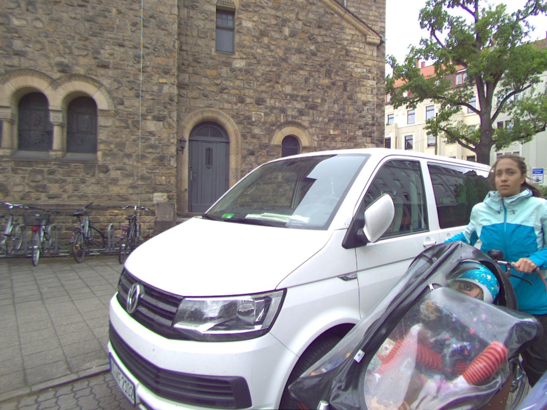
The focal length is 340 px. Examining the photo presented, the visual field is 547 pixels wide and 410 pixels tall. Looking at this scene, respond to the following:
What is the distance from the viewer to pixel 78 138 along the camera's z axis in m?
8.84

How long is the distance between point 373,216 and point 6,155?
348 inches

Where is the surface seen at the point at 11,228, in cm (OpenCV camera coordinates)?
(-546, 48, 734)

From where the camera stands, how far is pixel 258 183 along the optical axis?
3.26 m

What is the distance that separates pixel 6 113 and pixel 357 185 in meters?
9.22

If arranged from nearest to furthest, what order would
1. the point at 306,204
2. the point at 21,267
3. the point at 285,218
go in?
1. the point at 285,218
2. the point at 306,204
3. the point at 21,267

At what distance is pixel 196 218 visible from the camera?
328 centimetres

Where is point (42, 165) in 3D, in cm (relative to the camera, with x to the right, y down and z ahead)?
(-549, -91, 831)

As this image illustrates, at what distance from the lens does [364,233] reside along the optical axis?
3.24m

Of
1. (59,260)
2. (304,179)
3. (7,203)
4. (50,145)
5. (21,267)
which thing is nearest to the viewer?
(304,179)

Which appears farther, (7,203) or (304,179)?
(7,203)

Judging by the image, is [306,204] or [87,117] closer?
[306,204]

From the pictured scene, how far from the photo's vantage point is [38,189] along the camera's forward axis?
27.1ft

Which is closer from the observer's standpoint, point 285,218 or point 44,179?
point 285,218

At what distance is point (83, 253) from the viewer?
761 centimetres

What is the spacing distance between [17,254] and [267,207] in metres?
7.09

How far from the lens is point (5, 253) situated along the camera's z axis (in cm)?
709

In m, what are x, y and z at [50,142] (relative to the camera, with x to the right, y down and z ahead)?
(-5.58, -1.51, 8.72)

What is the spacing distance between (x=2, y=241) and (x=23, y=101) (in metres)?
3.58

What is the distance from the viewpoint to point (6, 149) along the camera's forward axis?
819 cm

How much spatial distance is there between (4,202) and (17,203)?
2.76 feet

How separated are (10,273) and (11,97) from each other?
4.34 metres

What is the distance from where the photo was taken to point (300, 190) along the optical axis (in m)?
4.01
